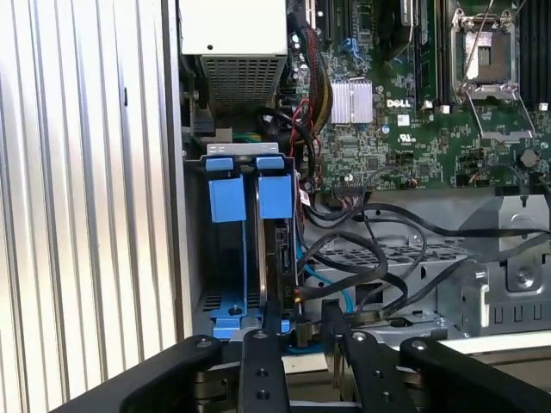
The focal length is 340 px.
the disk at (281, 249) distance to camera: 0.220 m
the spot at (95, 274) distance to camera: 0.344 m
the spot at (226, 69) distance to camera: 0.219 m
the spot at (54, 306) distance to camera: 0.339 m
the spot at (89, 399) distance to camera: 0.082 m
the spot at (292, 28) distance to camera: 0.291 m
